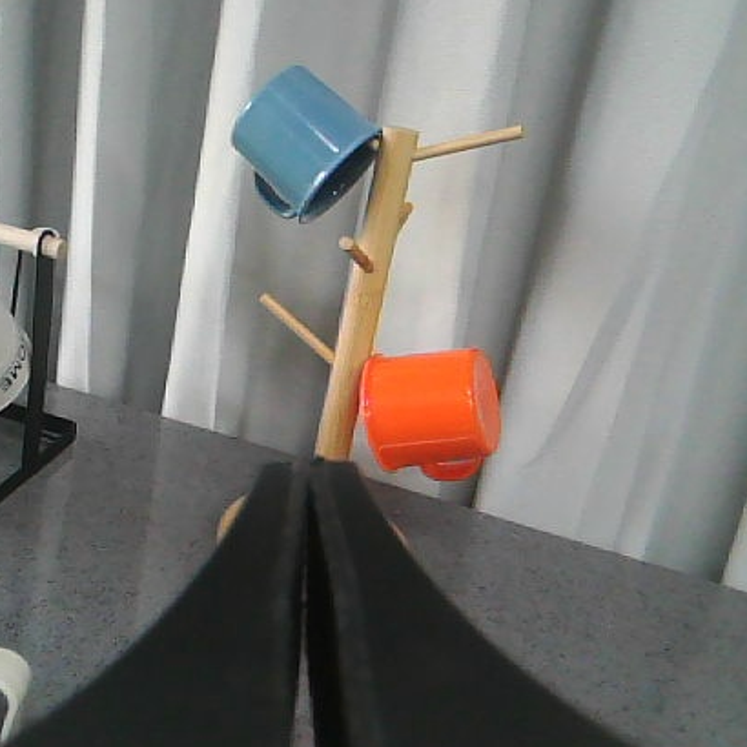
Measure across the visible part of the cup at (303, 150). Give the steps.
Physical span ≈ 8.0 cm
Edge pixels: (246, 105), (349, 187)
Apparent span = sqrt((349 - 246)^2 + (187 - 105)^2) = 132 px
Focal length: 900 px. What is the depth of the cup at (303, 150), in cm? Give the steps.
Depth = focal length * physical span / apparent span = 900 * 8.0 / 132 = 54.5 cm
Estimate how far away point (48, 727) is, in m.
0.062
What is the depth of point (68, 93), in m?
0.726
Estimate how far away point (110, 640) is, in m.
0.502
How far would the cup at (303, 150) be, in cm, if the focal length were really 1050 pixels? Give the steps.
Depth = focal length * physical span / apparent span = 1050 * 8.0 / 132 = 63.6 cm
